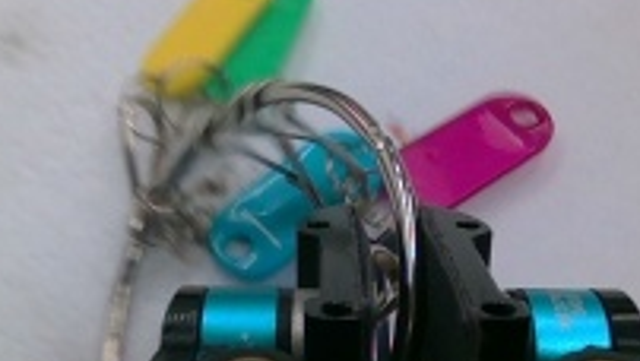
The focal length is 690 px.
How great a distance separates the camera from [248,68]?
17.8 centimetres

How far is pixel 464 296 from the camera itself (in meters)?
0.083

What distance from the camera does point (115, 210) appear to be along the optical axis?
16.7 centimetres

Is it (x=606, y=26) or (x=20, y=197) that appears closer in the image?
(x=20, y=197)

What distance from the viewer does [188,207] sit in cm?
16.5

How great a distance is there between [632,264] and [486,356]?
0.104m

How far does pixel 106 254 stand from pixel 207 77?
5.0 cm

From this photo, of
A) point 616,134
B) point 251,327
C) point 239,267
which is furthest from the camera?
point 616,134

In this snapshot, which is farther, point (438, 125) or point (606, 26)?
point (606, 26)

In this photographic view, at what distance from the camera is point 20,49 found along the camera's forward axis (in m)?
0.186

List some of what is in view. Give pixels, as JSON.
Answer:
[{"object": "key ring", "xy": [346, 150]}]

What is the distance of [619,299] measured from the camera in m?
0.085

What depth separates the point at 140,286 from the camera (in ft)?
0.520

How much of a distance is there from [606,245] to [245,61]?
0.101 m

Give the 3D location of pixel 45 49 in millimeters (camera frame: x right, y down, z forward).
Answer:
(-73, -35, 186)

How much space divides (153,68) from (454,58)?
8.0 cm

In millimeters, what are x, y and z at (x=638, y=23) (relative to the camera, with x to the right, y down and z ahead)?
(90, -44, 196)

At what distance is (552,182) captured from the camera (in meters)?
0.174
